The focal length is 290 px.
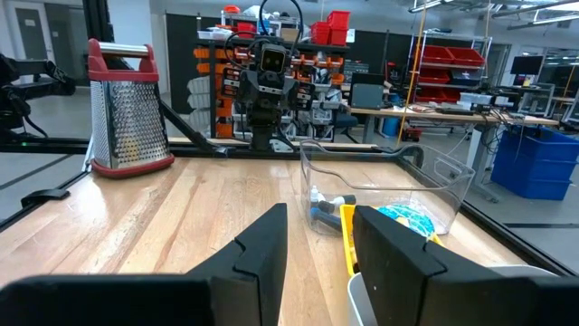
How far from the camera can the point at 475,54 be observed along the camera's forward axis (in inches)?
171.64

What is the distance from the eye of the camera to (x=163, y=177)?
1.995 feet

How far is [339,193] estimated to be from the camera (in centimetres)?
41.7

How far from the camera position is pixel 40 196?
48.4 cm

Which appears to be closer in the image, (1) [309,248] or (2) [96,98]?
(1) [309,248]

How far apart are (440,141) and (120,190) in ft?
14.332

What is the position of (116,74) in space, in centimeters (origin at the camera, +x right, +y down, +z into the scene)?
(-32.7, -16.9, 53.9)

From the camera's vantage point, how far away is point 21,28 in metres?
4.041

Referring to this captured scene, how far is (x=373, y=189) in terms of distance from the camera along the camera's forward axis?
41.0 cm

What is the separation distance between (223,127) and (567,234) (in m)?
2.853

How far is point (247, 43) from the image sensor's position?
7.721 feet

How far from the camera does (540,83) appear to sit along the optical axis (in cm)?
453.2

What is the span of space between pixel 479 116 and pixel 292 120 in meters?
1.531

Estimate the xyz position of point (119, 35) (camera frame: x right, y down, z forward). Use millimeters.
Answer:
(-2606, -1966, 4385)

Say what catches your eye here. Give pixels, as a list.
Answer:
- clear bin (389, 196)

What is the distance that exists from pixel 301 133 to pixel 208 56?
3.445 feet

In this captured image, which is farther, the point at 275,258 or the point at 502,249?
the point at 502,249

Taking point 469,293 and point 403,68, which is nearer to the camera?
point 469,293
